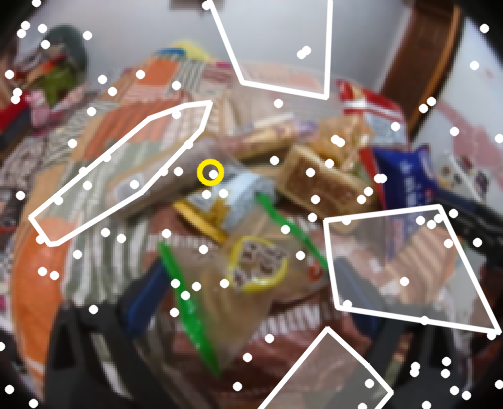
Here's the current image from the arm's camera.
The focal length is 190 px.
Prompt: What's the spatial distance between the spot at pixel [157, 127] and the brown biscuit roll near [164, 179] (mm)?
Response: 153 mm

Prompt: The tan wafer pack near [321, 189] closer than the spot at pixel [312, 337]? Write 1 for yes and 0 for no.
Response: 0

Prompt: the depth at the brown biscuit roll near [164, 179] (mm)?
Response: 144 mm

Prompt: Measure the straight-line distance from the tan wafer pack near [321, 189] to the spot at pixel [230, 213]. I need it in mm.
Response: 68 mm

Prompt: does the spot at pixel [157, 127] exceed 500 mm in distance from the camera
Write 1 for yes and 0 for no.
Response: 0

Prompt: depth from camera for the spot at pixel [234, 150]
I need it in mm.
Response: 182 mm

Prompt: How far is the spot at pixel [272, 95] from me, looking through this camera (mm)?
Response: 186 mm

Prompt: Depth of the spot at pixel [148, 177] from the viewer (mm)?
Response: 140 mm

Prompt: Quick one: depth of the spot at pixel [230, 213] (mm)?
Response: 139 mm

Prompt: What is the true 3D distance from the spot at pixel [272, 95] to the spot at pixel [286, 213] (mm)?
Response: 131 mm

